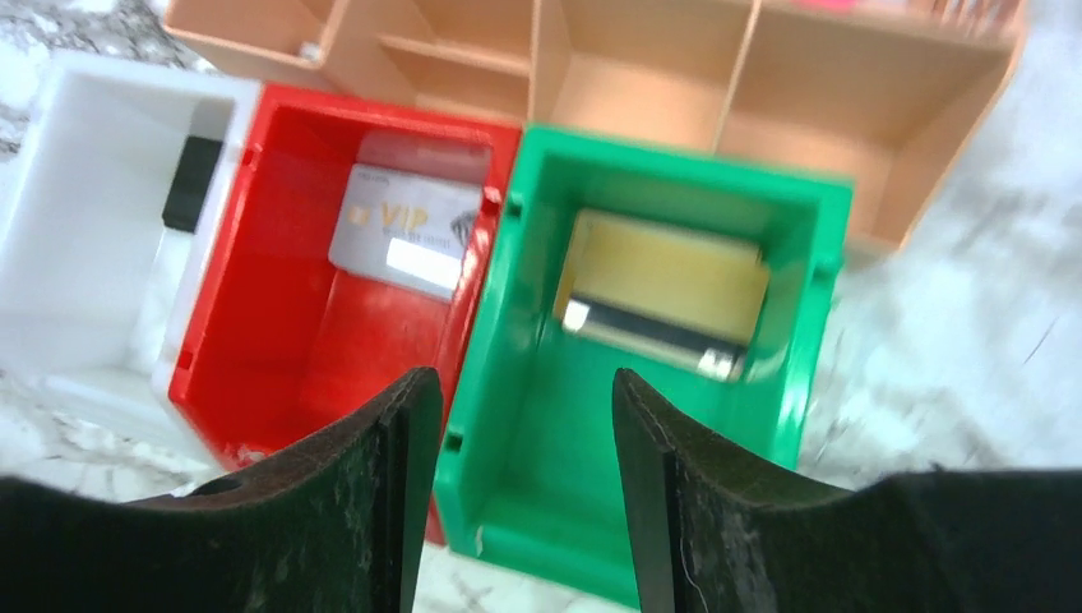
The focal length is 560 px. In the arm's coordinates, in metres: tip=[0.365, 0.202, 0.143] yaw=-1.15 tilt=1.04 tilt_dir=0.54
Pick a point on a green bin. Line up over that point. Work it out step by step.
Green bin: at (527, 471)
Going straight down, the gripper lands at: (587, 388)
Error right in the image ~ -0.030 m
Error up in the image ~ -0.041 m
Image right, in the arm's axes = (cos(yaw), sin(yaw)) = (cos(-1.15), sin(-1.15)) = (0.408, -0.913)
Image up, in the arm's axes = (-sin(yaw), cos(yaw)) = (0.913, 0.408)
Move = error right * image right + error up * image up = -0.030 * (0.408, -0.913) + (-0.041) * (0.913, 0.408) = (-0.050, 0.011) m
Goal = tip + move = (0.365, 0.202) + (-0.050, 0.011) = (0.315, 0.213) m
Length of the move = sqrt((-0.050)**2 + 0.011**2) = 0.051 m
Lined up before the move (within 0.02 m)? 0.051 >= 0.02, so no
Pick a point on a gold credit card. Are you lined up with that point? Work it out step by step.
Gold credit card: at (662, 284)
Going straight down, the gripper lands at: (587, 388)
Error right in the image ~ 0.039 m
Error up in the image ~ 0.048 m
Image right, in the arm's axes = (cos(yaw), sin(yaw)) = (cos(-1.15), sin(-1.15)) = (0.408, -0.913)
Image up, in the arm's axes = (-sin(yaw), cos(yaw)) = (0.913, 0.408)
Move = error right * image right + error up * image up = 0.039 * (0.408, -0.913) + 0.048 * (0.913, 0.408) = (0.060, -0.016) m
Goal = tip + move = (0.365, 0.202) + (0.060, -0.016) = (0.425, 0.186) m
Length of the move = sqrt(0.060**2 + (-0.016)**2) = 0.062 m
Lined up (within 0.02 m)? 0.062 >= 0.02, so no
